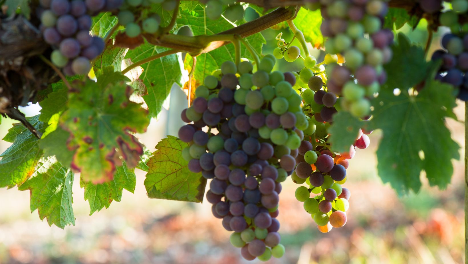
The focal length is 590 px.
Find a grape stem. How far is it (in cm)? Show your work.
Pixel: (149, 59)
Endpoints: (121, 71), (181, 51)
Size in pixels = √((181 - 121)² + (71 - 51)²) = 63 px
Actual size ≈ 6.1 cm
Distance = focal length · actual size / size in pixels = 590 · 6.1 / 63 = 57.1 cm
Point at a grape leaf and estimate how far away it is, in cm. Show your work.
Pixel: (103, 126)
Endpoints: (99, 182), (106, 68)
Size in pixels = √((106 - 99)² + (182 - 68)²) = 114 px
Actual size ≈ 9.5 cm
Distance = focal length · actual size / size in pixels = 590 · 9.5 / 114 = 49.2 cm
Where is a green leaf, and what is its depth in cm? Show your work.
Pixel: (415, 137)
Endpoints: (413, 190), (427, 81)
Size in pixels = √((427 - 413)² + (190 - 81)²) = 110 px
Actual size ≈ 9.1 cm
Distance = focal length · actual size / size in pixels = 590 · 9.1 / 110 = 48.8 cm
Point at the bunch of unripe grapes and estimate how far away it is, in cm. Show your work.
Pixel: (246, 148)
Endpoints: (242, 62), (250, 259)
Size in pixels = √((250 - 242)² + (259 - 62)²) = 197 px
Actual size ≈ 17.4 cm
Distance = focal length · actual size / size in pixels = 590 · 17.4 / 197 = 52.1 cm
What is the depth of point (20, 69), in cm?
47.6
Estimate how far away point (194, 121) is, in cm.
53.2
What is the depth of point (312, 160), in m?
0.609
